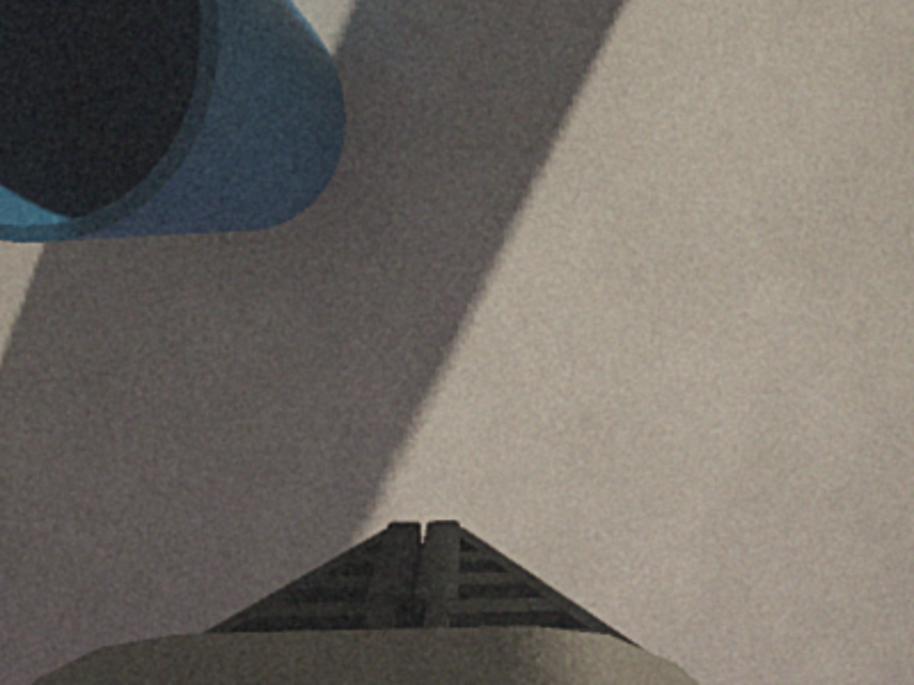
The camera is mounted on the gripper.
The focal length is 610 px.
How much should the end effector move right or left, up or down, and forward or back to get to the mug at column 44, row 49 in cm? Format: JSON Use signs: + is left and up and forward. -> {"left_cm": 10.5, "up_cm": 10.5, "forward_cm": 8.6}
